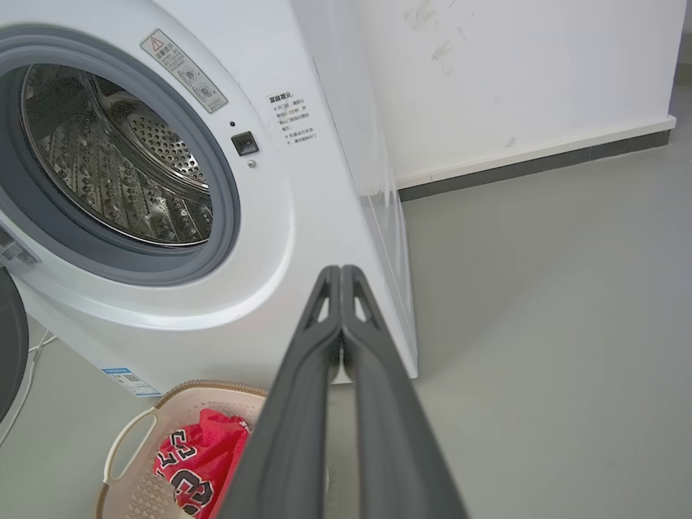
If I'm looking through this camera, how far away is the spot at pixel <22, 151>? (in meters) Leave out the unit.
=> 0.463
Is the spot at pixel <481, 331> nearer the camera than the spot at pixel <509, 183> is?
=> Yes
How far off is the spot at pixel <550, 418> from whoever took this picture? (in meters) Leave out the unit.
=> 0.525
